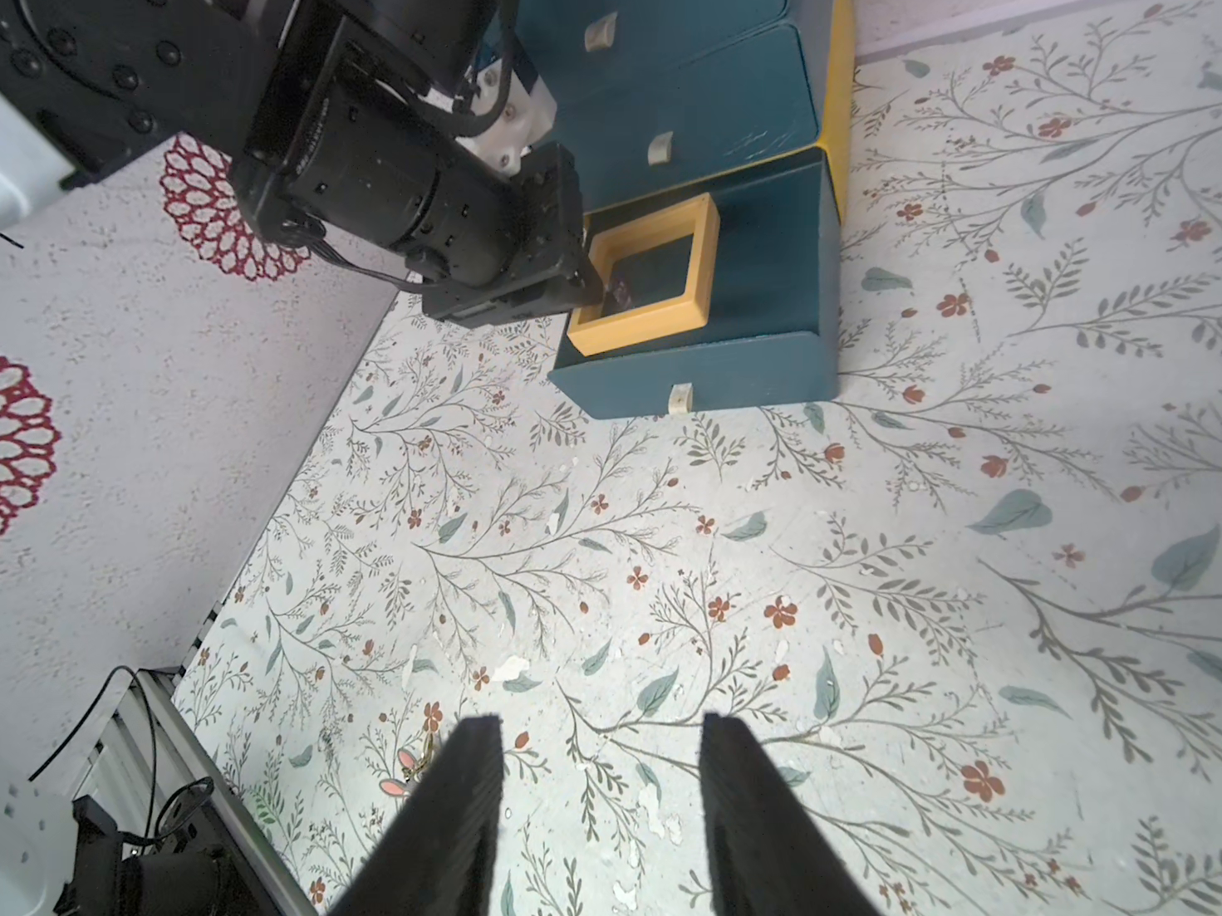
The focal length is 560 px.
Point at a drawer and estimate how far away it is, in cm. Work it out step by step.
Pixel: (734, 110)
Endpoints: (669, 69), (709, 176)
Apparent size = sqrt((709 - 669)^2 + (176 - 69)^2) = 114 px
True size: about 6.9 cm
Distance = focal length * true size / apparent size = 560 * 6.9 / 114 = 33.9 cm
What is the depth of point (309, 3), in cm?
19.3
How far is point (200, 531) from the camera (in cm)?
66.8
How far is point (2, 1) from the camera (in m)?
0.147
